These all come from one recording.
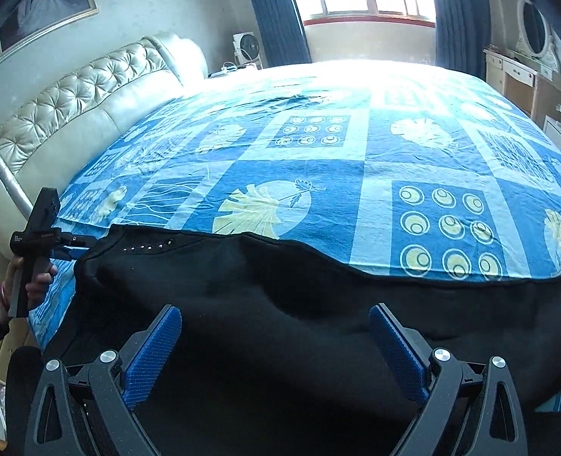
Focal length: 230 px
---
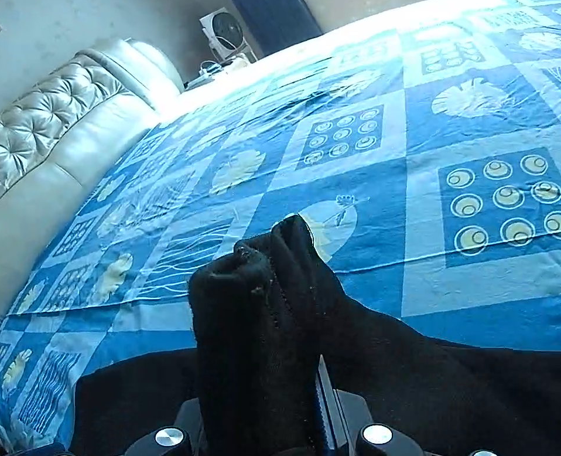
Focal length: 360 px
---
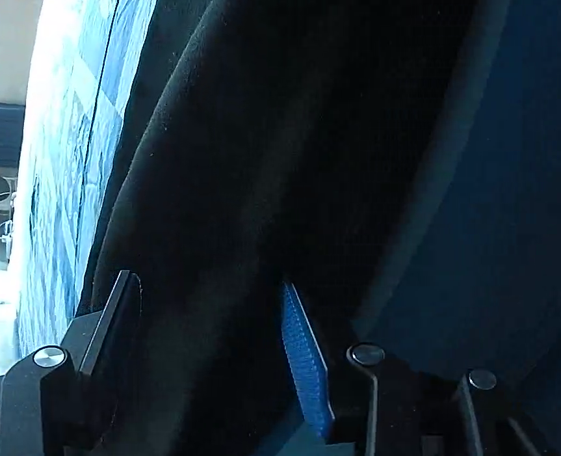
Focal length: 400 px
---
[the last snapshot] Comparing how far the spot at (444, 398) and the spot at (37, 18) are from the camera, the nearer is the spot at (444, 398).
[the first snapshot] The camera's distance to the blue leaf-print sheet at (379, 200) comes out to 25.7 cm.
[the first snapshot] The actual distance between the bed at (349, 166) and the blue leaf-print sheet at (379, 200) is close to 8.3 cm.
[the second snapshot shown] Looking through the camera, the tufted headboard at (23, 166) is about 109.5 cm away.
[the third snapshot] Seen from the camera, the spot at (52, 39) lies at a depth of 70.5 cm.
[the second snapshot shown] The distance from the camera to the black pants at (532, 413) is 14.8 cm.
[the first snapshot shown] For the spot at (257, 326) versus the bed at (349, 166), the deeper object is the bed at (349, 166).
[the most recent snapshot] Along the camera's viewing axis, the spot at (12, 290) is 160.8 cm out.
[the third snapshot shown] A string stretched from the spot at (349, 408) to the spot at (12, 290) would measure 203.4 cm.
